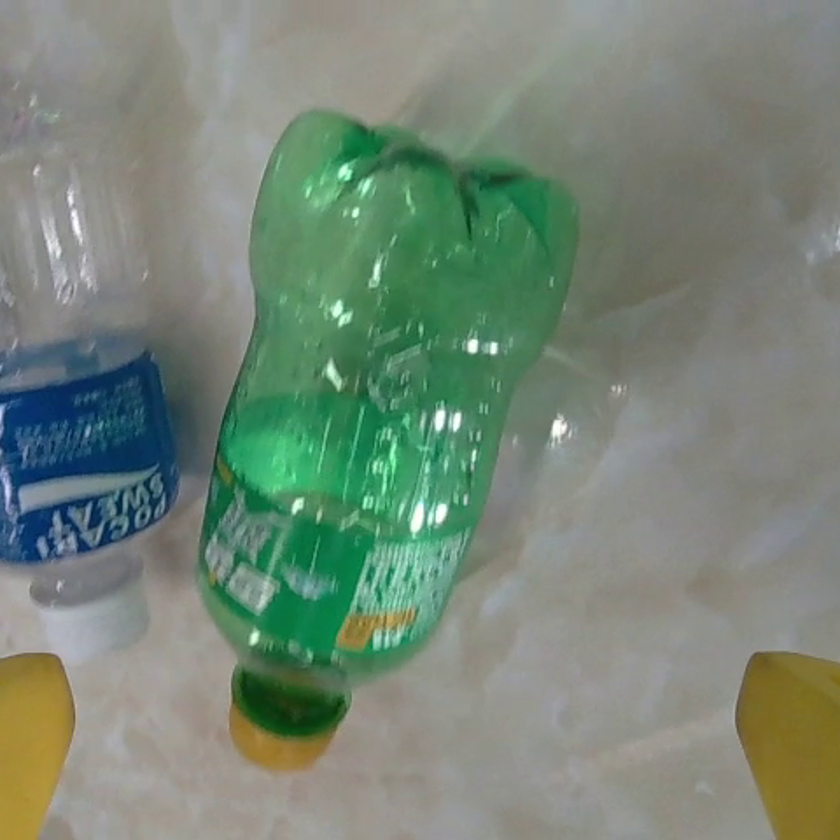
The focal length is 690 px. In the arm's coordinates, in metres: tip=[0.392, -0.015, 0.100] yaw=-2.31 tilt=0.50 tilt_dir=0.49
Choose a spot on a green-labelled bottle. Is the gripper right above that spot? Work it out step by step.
Green-labelled bottle: at (410, 266)
Where the gripper would land: (567, 478)
Gap right in the image ≈ -0.015 m
Gap up in the image ≈ 0.053 m
Image right, in the arm's axes = (cos(yaw), sin(yaw)) = (cos(-2.31), sin(-2.31)) = (-0.674, -0.739)
Image up, in the arm's axes = (-sin(yaw), cos(yaw)) = (0.739, -0.674)
Move = gap right × image right + gap up × image up = -0.015 × (-0.674, -0.739) + 0.053 × (0.739, -0.674) = (0.049, -0.025) m
Target = tip + move = (0.392, -0.015) + (0.049, -0.025) = (0.441, -0.040) m
Distance to move = √(0.049² + (-0.025)²) = 0.055 m
Lined up (within 0.02 m)? 0.055 ≥ 0.02, so no
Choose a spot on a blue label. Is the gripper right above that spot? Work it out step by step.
Blue label: at (56, 471)
Where the gripper would land: (567, 478)
Gap right in the image ≈ -0.114 m
Gap up in the image ≈ 0.002 m
Image right, in the arm's axes = (cos(yaw), sin(yaw)) = (cos(-2.31), sin(-2.31)) = (-0.674, -0.739)
Image up, in the arm's axes = (-sin(yaw), cos(yaw)) = (0.739, -0.674)
Move = gap right × image right + gap up × image up = -0.114 × (-0.674, -0.739) + 0.002 × (0.739, -0.674) = (0.078, 0.083) m
Target = tip + move = (0.392, -0.015) + (0.078, 0.083) = (0.470, 0.068) m
Distance to move = √(0.078² + 0.083²) = 0.114 m
Lined up (within 0.02 m)? 0.114 ≥ 0.02, so no
